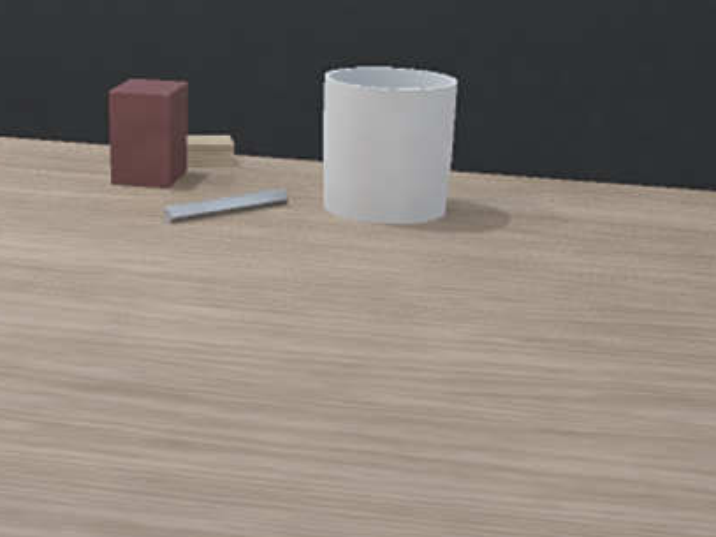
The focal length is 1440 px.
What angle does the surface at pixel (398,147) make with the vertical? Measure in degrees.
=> approximately 1°
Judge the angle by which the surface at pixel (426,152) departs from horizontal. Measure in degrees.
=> approximately 89°
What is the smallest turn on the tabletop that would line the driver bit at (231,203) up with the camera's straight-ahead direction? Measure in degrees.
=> approximately 48°
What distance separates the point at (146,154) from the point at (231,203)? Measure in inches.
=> approximately 3.2 inches
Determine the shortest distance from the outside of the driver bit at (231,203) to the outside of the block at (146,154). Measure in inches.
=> approximately 2.4 inches
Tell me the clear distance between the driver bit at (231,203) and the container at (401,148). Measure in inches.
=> approximately 0.8 inches
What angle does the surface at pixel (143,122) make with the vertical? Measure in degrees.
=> approximately 0°
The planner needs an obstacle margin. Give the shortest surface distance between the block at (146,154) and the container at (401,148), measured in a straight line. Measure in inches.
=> approximately 3.7 inches
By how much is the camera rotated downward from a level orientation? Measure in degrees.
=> approximately 16°
